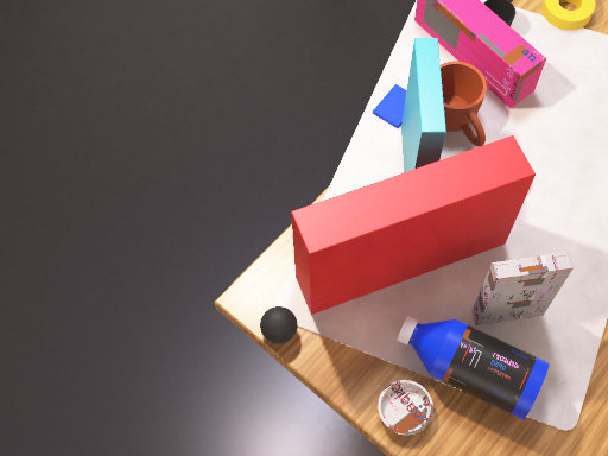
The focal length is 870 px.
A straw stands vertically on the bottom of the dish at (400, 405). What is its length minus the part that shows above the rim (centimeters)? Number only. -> 1.3
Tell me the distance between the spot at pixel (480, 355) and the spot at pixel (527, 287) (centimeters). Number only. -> 8.8
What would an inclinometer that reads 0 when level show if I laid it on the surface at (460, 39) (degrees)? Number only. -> 90
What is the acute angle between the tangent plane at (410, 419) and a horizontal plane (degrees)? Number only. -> 0
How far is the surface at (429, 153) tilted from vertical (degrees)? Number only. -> 0
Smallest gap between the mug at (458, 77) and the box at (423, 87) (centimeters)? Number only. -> 1.0
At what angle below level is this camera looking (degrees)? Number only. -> 64
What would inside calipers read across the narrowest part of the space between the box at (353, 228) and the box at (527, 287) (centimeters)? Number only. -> 6.3
